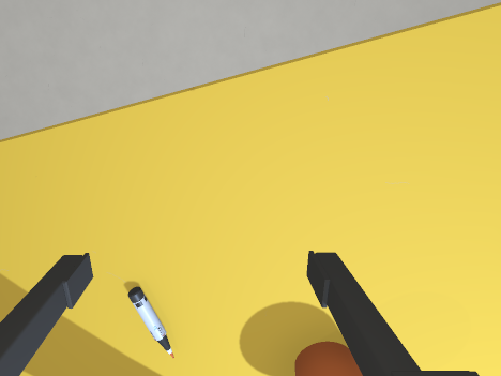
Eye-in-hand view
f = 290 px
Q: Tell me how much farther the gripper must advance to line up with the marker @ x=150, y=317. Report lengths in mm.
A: 108 mm.
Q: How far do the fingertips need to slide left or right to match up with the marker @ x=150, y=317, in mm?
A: Left 53 mm.
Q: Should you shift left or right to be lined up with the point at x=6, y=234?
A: Left.
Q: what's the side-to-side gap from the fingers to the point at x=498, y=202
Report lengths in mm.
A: Right 237 mm.
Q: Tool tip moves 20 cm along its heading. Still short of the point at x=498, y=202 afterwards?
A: Nope.
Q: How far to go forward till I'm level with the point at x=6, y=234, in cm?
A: 12.1 cm.
